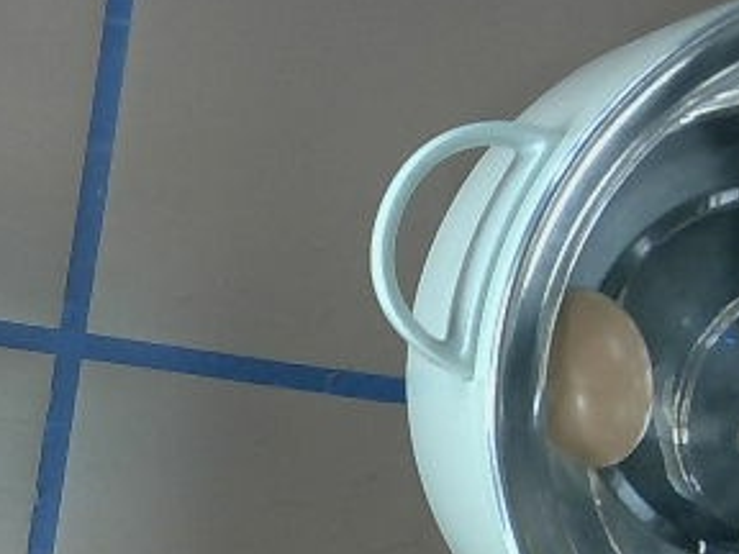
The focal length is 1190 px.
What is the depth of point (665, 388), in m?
0.42
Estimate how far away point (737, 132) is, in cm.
39.8
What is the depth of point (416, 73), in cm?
44.5
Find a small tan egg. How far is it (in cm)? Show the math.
Location: (601, 386)
Opposite edges: (600, 293), (600, 468)
Size in the image = 468 - 293 = 175 px
Actual size ≈ 5.7 cm
Distance from the camera = focal length · actual size / size in the image = 1190 · 5.7 / 175 = 38.8 cm
